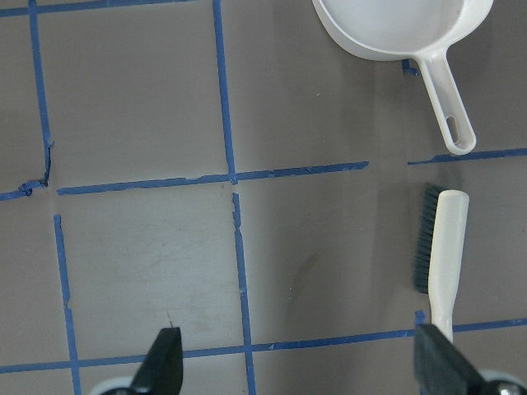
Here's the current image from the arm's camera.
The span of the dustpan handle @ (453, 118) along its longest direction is 12.7cm.
